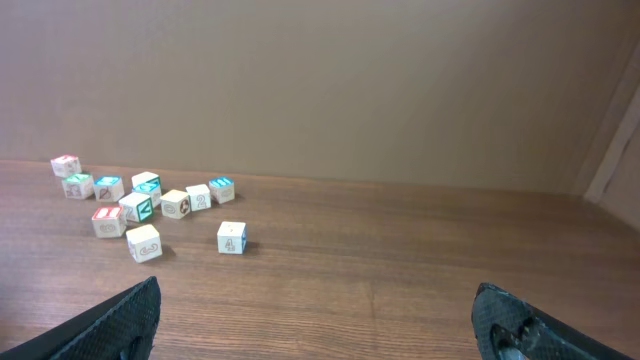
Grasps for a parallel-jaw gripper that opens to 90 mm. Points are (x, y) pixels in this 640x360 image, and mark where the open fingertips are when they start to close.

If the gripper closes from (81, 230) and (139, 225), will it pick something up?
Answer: Yes

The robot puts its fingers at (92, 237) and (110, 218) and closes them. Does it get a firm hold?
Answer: Yes

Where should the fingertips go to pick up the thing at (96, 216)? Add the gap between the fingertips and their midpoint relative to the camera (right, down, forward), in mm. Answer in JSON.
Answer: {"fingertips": [[85, 228], [136, 228]], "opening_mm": 65, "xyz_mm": [-274, 66, 429]}

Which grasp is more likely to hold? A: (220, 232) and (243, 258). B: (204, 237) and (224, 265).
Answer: A

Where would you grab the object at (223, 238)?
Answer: [[212, 242], [253, 244]]

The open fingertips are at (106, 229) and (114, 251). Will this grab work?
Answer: No

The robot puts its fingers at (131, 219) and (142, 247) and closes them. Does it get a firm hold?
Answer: No

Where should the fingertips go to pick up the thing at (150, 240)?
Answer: [[120, 257], [166, 242]]

